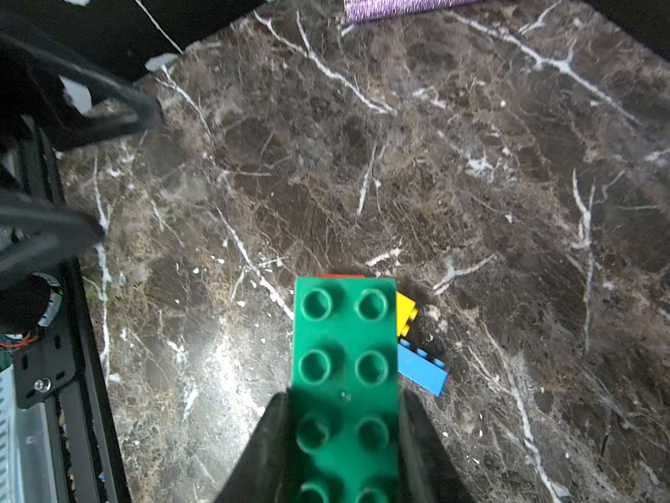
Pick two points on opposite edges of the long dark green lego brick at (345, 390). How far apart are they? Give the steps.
Actual size: about 3.0 cm
Edge pixels: (290, 390), (397, 390)
Size in pixels = 397 - 290 = 107 px
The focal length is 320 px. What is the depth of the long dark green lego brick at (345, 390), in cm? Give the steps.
Distance = focal length * actual size / size in pixels = 320 * 3.0 / 107 = 9.0 cm
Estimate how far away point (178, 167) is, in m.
0.418
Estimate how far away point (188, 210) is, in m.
0.393
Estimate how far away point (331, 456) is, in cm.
8.5
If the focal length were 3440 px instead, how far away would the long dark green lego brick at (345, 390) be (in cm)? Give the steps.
Distance = focal length * actual size / size in pixels = 3440 * 3.0 / 107 = 96.4 cm
